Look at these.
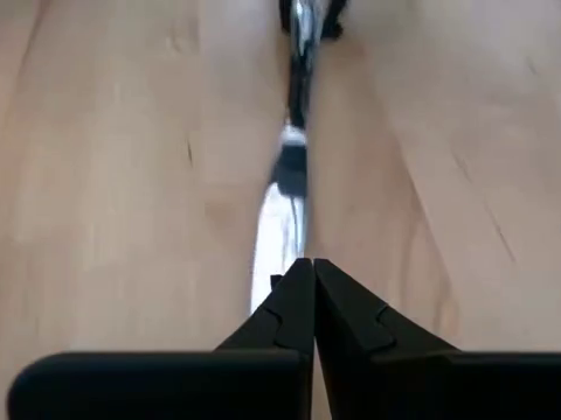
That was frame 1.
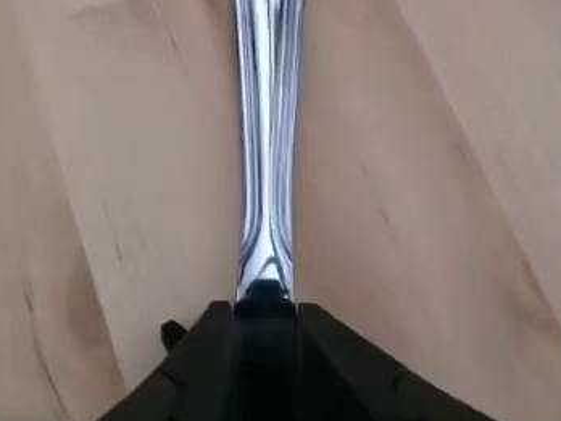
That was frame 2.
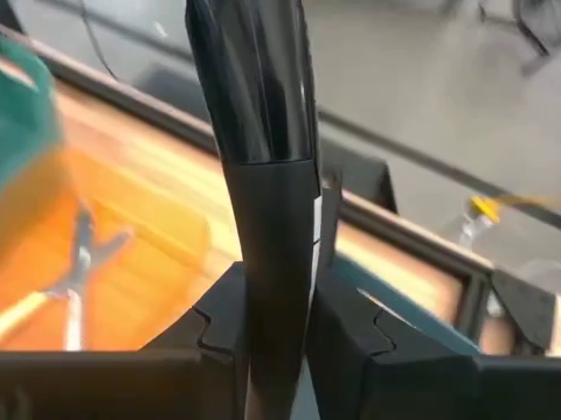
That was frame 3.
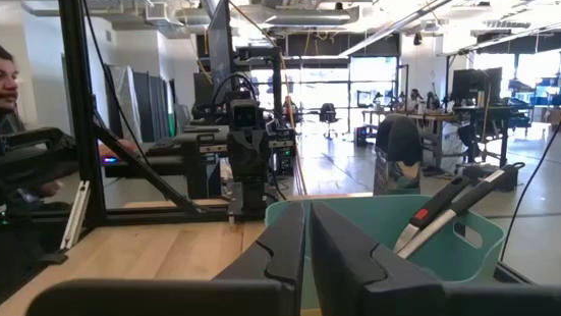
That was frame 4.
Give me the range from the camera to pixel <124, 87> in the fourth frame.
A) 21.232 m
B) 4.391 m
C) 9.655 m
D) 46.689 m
B
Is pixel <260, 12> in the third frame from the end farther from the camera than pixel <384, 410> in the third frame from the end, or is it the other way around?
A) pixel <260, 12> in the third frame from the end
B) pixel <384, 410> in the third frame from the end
A
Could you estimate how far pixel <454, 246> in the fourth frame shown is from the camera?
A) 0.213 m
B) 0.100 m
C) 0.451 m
C
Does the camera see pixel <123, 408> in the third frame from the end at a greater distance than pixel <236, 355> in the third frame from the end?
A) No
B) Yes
A
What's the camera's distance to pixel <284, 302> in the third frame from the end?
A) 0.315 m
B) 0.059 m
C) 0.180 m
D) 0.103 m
D
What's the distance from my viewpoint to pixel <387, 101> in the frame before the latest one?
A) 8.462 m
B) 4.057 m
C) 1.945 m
C
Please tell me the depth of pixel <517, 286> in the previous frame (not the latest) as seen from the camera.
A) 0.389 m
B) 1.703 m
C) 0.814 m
A
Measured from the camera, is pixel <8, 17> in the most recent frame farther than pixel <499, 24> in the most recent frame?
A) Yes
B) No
B
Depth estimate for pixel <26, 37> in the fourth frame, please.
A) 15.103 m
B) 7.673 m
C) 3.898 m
C
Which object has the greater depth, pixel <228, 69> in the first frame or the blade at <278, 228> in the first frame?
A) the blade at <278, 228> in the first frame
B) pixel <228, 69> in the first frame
B
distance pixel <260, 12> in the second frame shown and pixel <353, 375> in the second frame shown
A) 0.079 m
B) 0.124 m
A
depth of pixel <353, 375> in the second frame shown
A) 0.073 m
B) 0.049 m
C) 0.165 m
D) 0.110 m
A
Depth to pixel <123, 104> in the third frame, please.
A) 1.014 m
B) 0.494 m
B
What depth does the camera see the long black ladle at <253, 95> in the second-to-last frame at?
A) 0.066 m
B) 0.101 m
A
